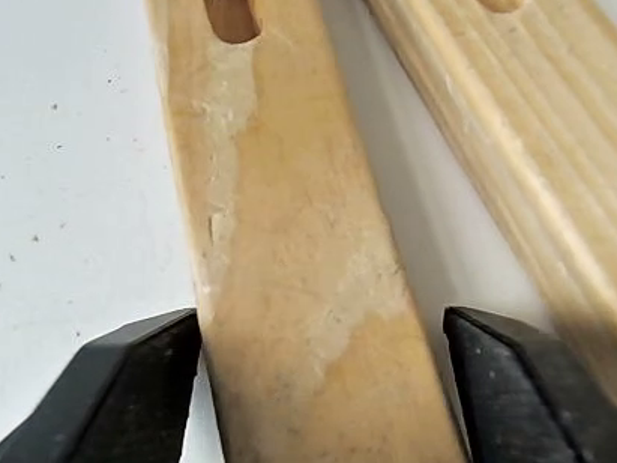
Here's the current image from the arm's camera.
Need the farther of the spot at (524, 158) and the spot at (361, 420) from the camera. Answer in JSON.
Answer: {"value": "spot at (524, 158)"}
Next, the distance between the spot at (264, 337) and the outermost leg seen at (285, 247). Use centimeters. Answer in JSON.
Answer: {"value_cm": 1.8}
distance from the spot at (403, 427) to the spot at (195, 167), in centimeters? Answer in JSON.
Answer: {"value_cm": 6.3}
